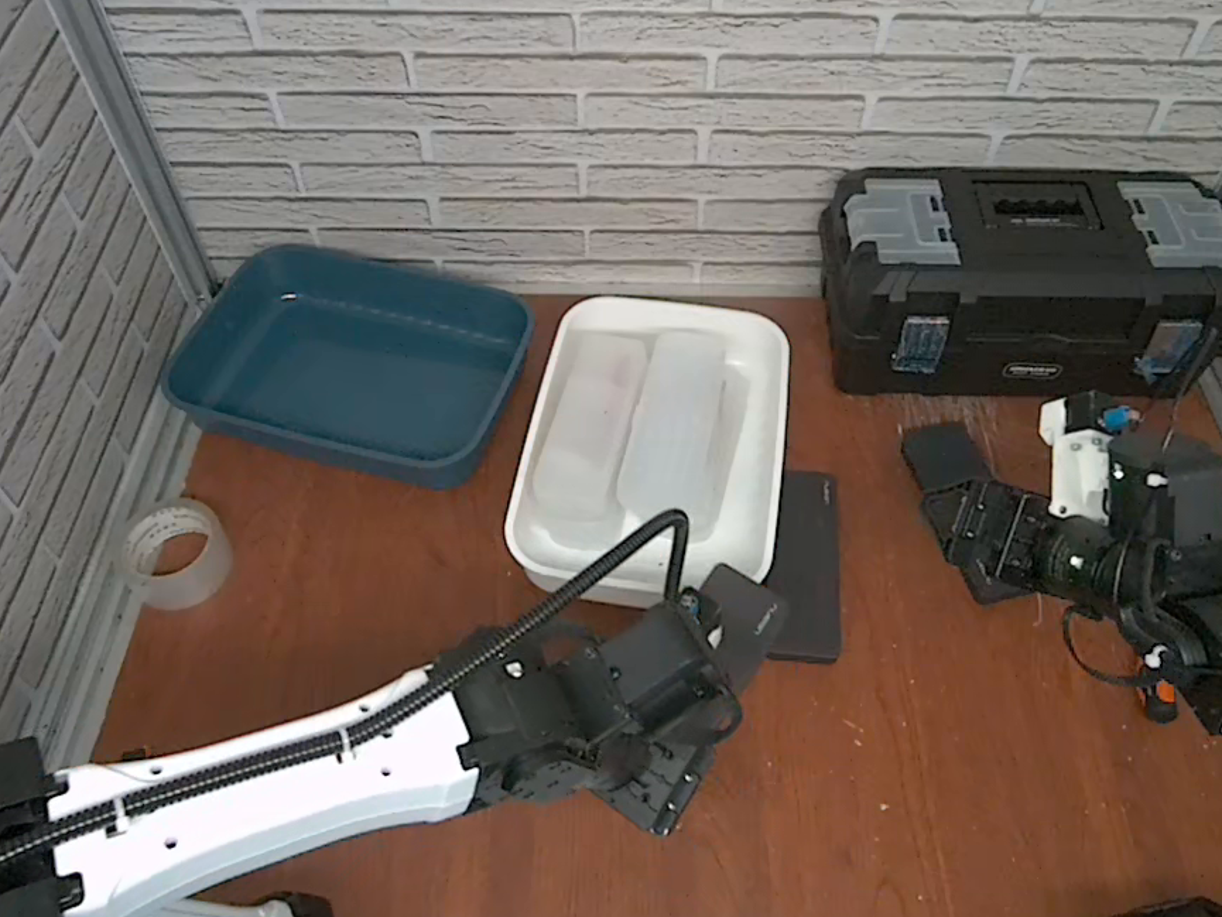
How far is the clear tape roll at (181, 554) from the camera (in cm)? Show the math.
Edge pixels: (181, 496), (181, 612)
Actual span ≈ 11.0 cm
Apparent span = 612 − 496 = 116 px
Focal length ≈ 1020 px
Distance = focal length × actual span / apparent span = 1020 × 11.0 / 116 = 96.7 cm
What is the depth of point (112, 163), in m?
1.074
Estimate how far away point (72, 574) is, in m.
1.012
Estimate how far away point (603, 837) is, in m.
0.841
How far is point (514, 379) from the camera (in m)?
1.067
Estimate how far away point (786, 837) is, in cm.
84.7
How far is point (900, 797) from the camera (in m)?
0.864
